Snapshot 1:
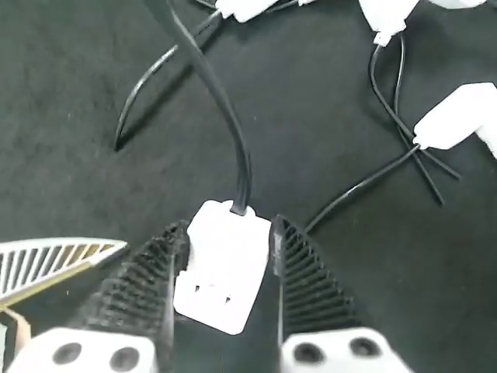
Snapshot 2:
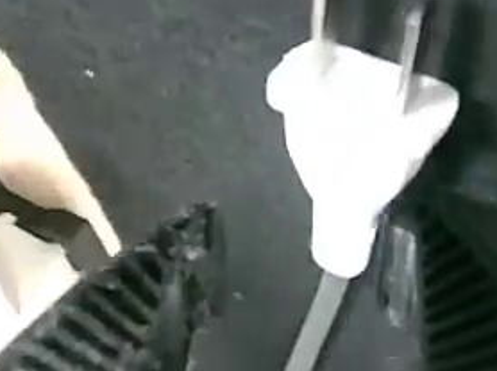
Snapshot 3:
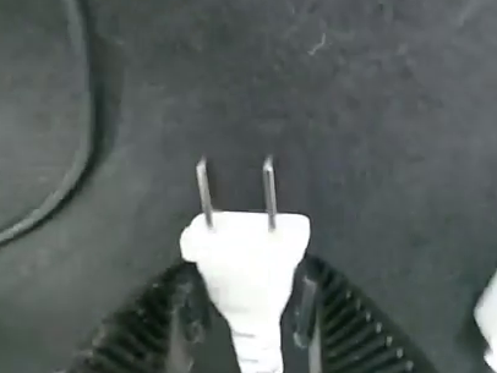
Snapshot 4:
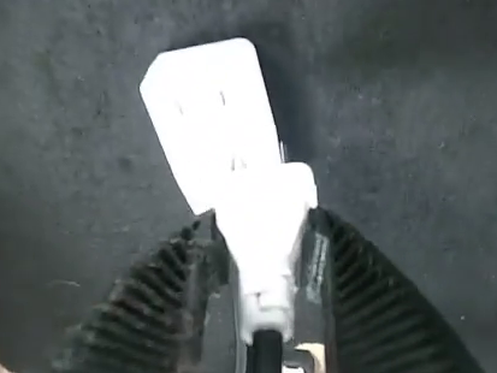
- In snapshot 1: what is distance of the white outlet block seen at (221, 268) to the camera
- 0.131 metres
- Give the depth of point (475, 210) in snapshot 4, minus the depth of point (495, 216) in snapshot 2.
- 0.056 metres
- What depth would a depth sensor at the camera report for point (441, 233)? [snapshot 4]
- 0.188 metres
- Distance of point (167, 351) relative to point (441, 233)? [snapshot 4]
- 0.126 metres
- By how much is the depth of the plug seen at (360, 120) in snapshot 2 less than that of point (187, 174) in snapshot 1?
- 0.144 metres
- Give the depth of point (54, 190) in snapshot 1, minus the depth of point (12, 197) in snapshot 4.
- 0.059 metres
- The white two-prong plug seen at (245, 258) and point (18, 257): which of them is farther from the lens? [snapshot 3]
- point (18, 257)
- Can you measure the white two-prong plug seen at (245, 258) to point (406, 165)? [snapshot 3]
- 0.044 metres
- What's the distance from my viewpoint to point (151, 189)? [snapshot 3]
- 0.139 metres
